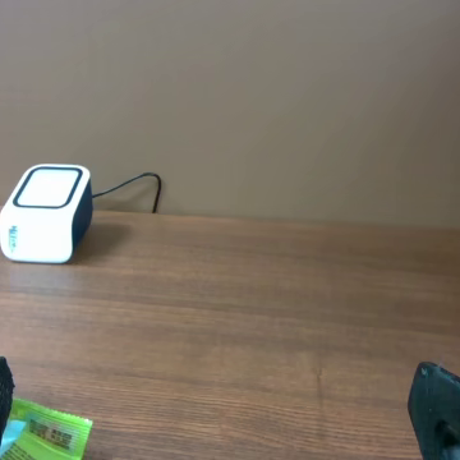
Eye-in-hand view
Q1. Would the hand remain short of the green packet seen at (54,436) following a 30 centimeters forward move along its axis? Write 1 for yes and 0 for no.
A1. 0

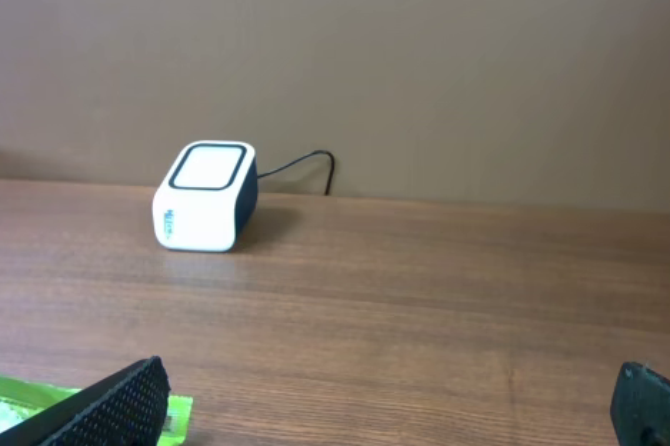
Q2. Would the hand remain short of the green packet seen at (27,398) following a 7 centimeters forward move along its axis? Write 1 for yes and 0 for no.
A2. 1

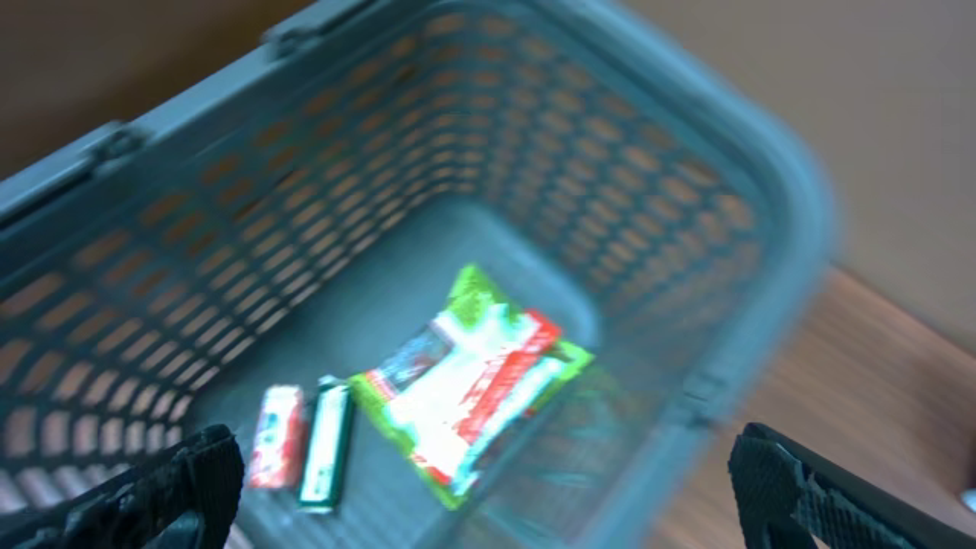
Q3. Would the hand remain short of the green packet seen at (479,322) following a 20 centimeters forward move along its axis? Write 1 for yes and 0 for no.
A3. 1

